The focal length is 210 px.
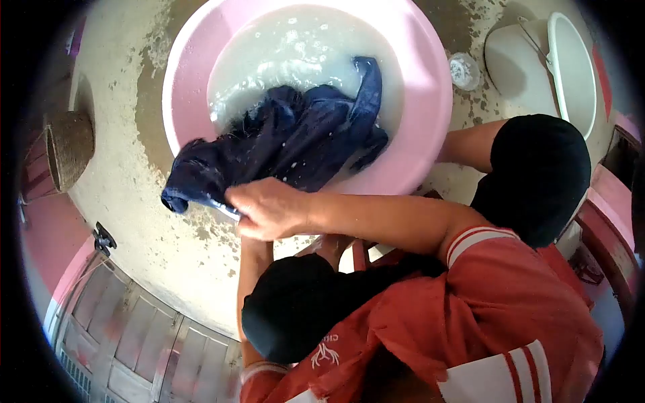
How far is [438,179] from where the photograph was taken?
0.62 meters

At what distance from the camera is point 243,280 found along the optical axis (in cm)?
33.5

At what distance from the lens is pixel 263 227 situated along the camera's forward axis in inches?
10.29

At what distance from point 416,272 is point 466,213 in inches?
5.76

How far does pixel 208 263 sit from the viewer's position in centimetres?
82.3

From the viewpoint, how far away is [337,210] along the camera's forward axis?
0.27 metres

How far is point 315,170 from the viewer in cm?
39.5

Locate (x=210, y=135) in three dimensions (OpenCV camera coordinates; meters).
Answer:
(-0.302, -0.173, 0.416)

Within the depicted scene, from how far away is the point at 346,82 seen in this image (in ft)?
1.31

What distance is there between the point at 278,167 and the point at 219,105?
0.26m

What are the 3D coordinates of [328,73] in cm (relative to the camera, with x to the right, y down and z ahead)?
(-1.2, -29.4, 38.7)

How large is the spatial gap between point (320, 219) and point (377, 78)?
0.32 metres

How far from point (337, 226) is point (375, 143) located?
0.28 m

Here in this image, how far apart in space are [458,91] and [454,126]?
0.11 meters

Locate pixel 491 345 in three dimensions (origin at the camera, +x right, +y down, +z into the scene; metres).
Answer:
(0.110, 0.097, 0.086)

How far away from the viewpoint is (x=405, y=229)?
0.805ft

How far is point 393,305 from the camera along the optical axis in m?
0.20
